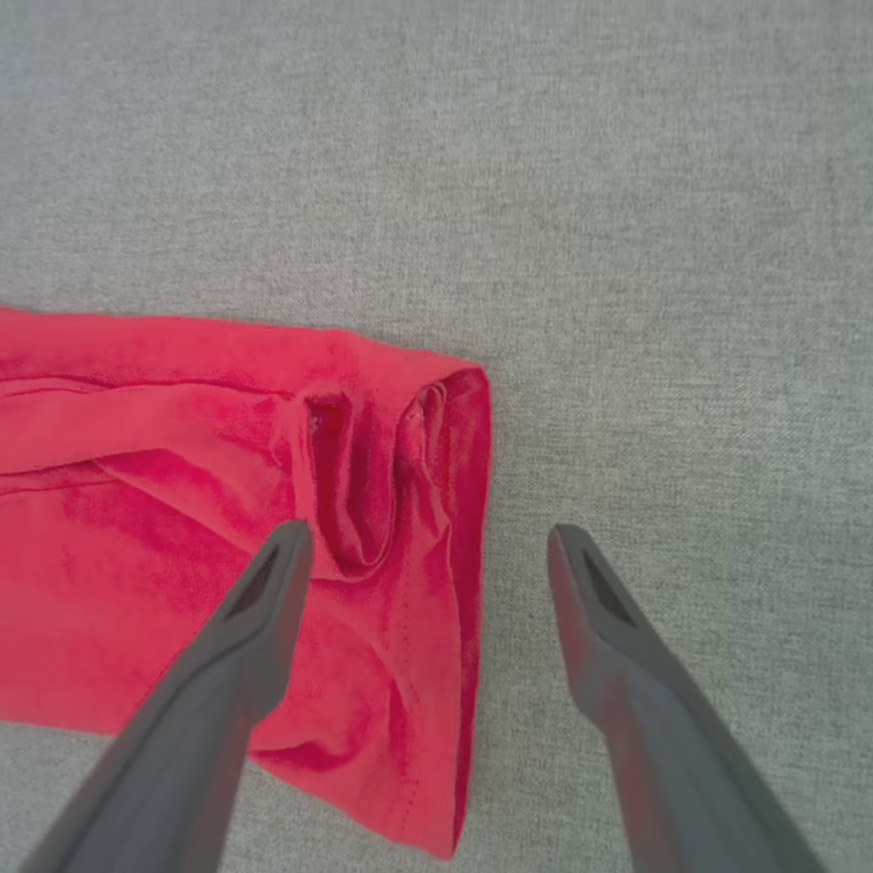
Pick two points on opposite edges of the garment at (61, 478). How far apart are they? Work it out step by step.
Physical span ~ 12.7 cm
Opposite edges: (40, 723), (76, 314)
Span in the image = sqrt((76 - 40)**2 + (723 - 314)**2) = 411 px
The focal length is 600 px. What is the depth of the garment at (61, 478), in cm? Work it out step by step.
Depth = focal length * physical span / span in the image = 600 * 12.7 / 411 = 18.5 cm
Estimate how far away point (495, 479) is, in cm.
16.4
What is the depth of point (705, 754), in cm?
6.8
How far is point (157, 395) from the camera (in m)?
0.165
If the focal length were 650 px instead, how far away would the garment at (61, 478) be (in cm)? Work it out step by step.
Depth = focal length * physical span / span in the image = 650 * 12.7 / 411 = 20.1 cm
